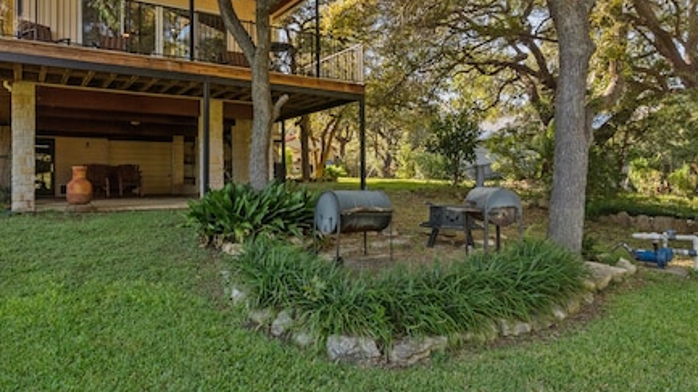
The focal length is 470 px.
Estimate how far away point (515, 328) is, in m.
3.932
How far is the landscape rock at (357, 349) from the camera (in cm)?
340.9
